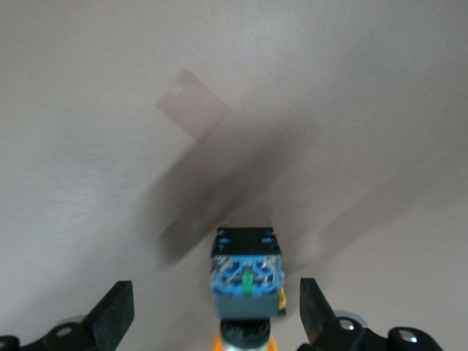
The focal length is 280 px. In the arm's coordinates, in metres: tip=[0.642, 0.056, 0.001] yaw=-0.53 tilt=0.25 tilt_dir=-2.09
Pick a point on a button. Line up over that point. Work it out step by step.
Button: pixel (247, 281)
Where the gripper would land: (218, 285)
Offset right in the picture: about 0.016 m
Offset up in the picture: about 0.019 m
Picture right, in the arm's axes = (cos(yaw), sin(yaw)) = (cos(-0.53), sin(-0.53)) = (0.863, -0.506)
Picture up, in the arm's axes = (-sin(yaw), cos(yaw)) = (0.506, 0.863)
Move = offset right * picture right + offset up * picture up = 0.016 * (0.863, -0.506) + 0.019 * (0.506, 0.863) = (0.023, 0.008) m
Goal = tip + move = (0.642, 0.056) + (0.023, 0.008) = (0.665, 0.064) m
Distance to move = sqrt(0.023^2 + 0.008^2) = 0.024 m
Lined up before the move (within 0.02 m)? 0.024 >= 0.02, so no
